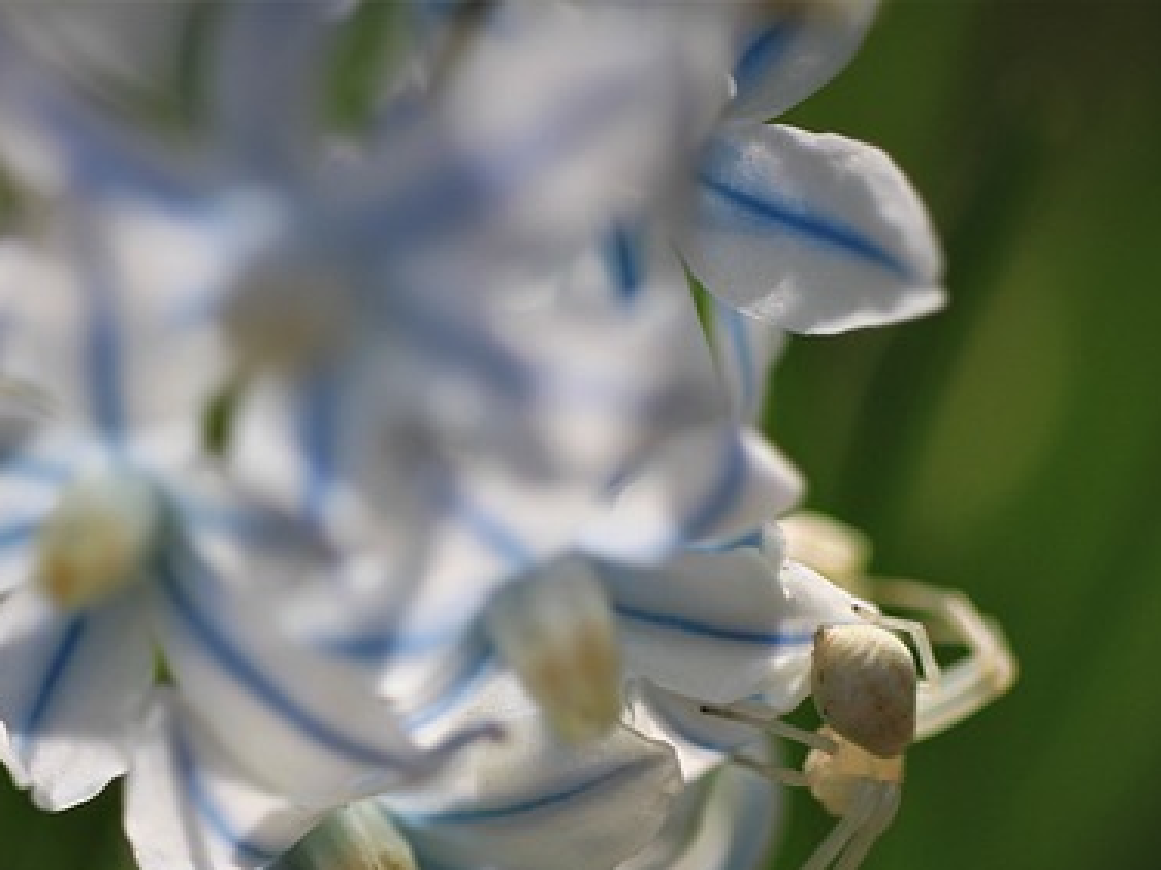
In this image, the depth of the white flower at [66, 540] is roughly 15 centimetres.
The scene depth at the white crab spider is 16 centimetres.
Measured point to point, the white flower at [66, 540] and the flower center at [561, 645] are 2 centimetres apart.
